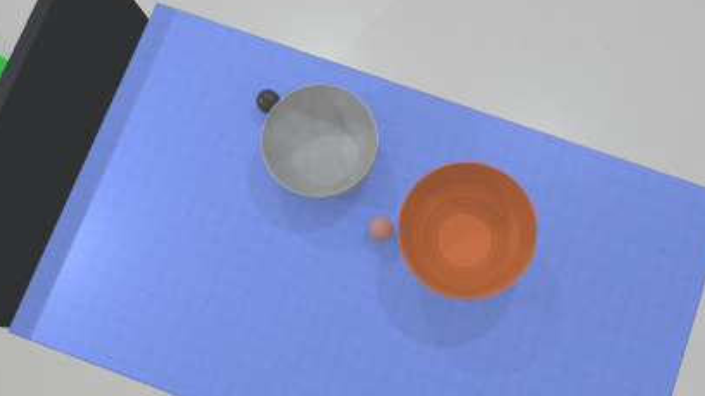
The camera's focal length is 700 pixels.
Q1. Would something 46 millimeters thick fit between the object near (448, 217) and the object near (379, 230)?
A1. no

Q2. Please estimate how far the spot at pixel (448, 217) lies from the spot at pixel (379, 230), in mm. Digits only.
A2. 103

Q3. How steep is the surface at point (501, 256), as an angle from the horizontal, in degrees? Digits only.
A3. 40

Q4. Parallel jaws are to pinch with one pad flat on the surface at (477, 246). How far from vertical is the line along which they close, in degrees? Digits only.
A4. 0

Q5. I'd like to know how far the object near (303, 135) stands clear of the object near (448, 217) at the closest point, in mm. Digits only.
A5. 67

